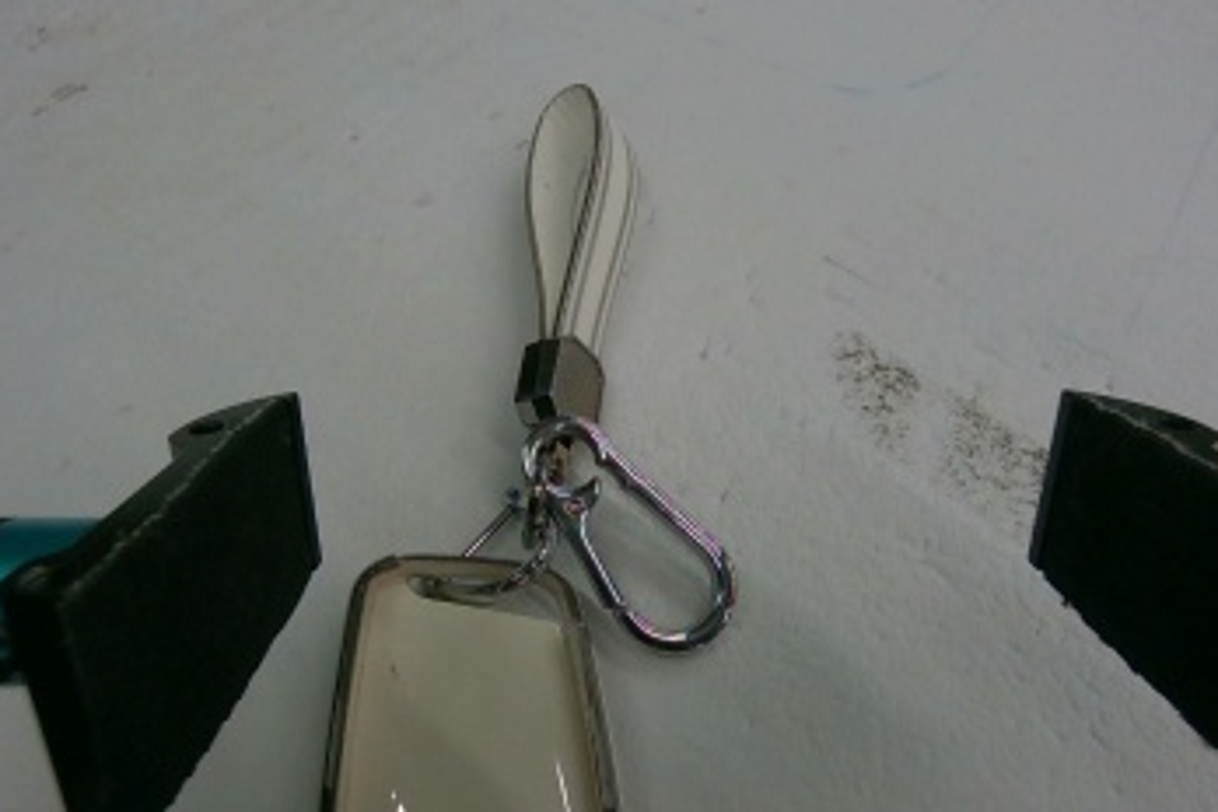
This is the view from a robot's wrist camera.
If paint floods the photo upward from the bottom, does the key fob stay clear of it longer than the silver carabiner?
no
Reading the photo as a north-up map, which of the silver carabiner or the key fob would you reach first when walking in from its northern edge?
the silver carabiner
